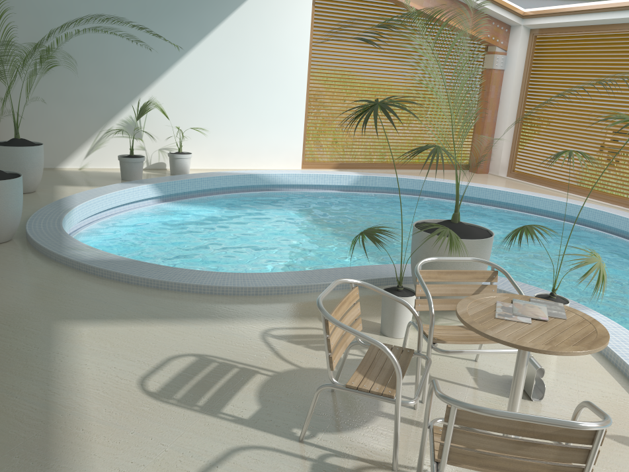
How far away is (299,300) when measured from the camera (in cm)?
482

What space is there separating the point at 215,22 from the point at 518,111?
644cm

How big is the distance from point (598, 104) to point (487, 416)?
10339 millimetres

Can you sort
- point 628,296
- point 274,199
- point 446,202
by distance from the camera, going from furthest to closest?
1. point 446,202
2. point 274,199
3. point 628,296

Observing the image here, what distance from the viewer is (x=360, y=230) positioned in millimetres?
8263

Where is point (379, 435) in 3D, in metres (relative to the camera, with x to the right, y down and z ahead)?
(0.34, 1.04, 3.05)

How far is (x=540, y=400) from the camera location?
3.51 meters

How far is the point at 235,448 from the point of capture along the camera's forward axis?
9.37 feet

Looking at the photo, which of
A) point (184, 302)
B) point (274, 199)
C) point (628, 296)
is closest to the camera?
point (184, 302)

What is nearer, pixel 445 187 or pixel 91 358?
pixel 91 358

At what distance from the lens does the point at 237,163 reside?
1095cm

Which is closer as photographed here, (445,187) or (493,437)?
(493,437)

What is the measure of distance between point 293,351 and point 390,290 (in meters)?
0.86

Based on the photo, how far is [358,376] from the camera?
9.54ft

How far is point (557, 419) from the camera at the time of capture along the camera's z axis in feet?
6.41

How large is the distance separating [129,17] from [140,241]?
14.9 feet

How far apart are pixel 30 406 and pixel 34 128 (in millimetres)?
7550

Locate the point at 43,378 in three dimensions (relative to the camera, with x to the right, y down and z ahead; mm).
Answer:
(-1561, 819, 3354)

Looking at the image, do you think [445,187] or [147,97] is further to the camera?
[445,187]

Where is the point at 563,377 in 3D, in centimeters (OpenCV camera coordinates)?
(162, 92, 383)

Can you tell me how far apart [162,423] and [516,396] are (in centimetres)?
180

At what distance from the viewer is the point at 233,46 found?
1036 centimetres

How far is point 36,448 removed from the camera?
274cm
